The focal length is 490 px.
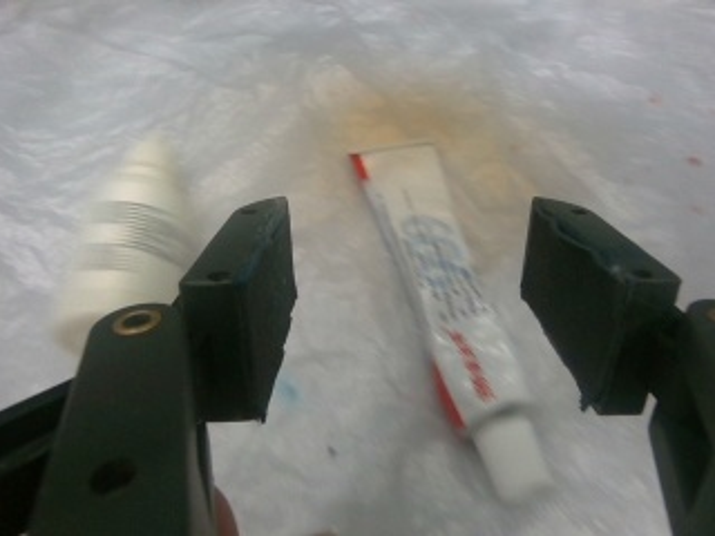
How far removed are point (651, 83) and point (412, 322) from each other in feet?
0.555

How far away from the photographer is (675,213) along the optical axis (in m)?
0.172

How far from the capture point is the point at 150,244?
0.511 feet

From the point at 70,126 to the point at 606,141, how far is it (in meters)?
0.217

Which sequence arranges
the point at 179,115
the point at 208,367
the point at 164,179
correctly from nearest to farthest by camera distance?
the point at 208,367 → the point at 164,179 → the point at 179,115

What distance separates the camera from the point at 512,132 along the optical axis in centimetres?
19.6

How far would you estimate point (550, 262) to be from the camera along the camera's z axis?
0.322 feet

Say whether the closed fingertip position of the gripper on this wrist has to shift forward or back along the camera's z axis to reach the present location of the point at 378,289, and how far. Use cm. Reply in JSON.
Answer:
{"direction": "forward", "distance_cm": 4.9}

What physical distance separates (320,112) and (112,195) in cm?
8.6

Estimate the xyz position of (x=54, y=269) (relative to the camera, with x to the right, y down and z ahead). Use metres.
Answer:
(-0.098, 0.000, 0.162)

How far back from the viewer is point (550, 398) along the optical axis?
135mm

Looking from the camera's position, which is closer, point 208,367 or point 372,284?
point 208,367

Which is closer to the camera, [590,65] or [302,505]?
[302,505]

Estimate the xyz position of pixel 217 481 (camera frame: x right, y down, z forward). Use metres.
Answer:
(-0.036, 0.055, 0.126)

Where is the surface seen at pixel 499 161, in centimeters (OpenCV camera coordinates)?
(5.6, -4.2, 18.7)

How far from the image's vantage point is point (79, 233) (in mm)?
168

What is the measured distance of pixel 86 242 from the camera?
0.160 meters

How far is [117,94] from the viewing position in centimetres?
21.1

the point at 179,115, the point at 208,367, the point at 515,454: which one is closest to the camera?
the point at 208,367

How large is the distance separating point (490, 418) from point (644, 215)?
105 millimetres

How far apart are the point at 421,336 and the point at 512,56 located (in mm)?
155

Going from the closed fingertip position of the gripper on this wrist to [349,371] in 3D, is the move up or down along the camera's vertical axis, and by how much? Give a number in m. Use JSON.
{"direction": "down", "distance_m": 0.035}

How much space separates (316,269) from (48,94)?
14.7 cm

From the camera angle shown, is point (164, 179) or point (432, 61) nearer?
point (164, 179)

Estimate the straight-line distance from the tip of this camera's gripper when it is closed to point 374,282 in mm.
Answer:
51

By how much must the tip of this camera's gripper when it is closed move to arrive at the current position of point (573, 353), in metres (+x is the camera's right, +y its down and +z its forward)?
(0.031, 0.021, -0.016)

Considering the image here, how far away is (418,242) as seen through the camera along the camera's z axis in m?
0.160
